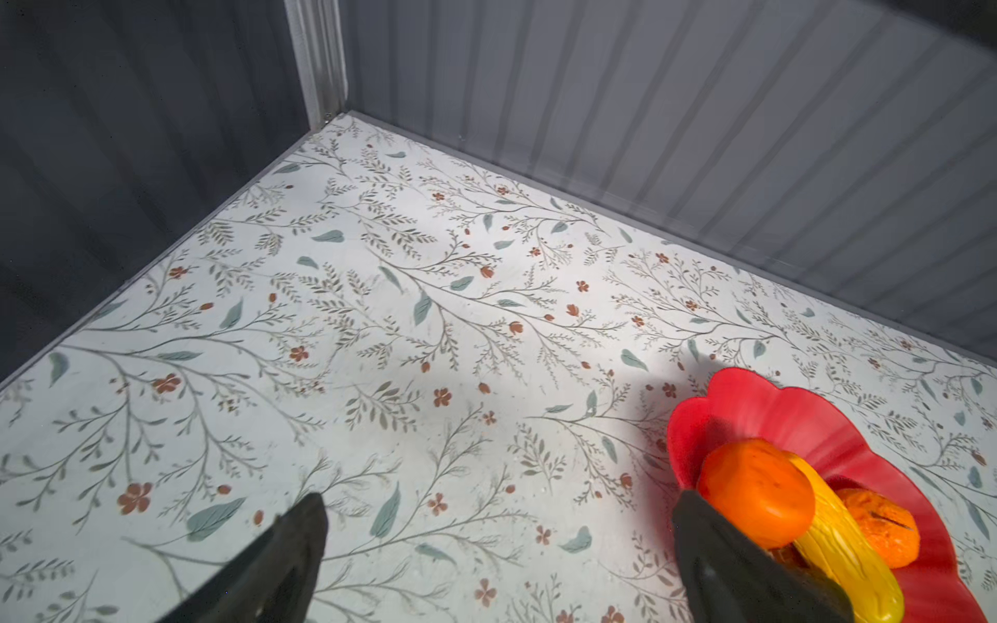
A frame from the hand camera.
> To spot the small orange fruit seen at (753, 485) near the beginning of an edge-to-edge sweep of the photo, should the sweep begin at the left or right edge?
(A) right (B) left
(A) right
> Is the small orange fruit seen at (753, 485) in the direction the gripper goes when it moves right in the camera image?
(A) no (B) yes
(B) yes
